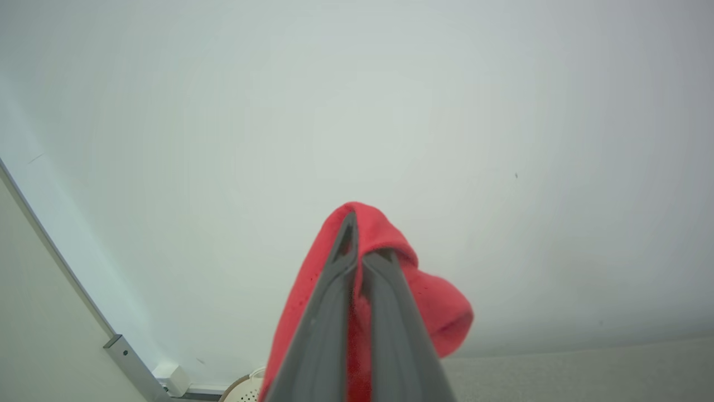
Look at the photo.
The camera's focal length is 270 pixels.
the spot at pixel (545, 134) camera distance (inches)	16.8
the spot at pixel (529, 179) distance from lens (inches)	17.9
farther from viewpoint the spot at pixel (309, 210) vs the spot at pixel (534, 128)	spot at pixel (309, 210)
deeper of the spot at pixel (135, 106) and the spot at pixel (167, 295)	spot at pixel (167, 295)
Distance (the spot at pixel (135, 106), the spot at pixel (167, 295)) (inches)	18.5
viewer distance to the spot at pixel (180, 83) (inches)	19.8
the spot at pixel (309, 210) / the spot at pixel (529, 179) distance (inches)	15.6
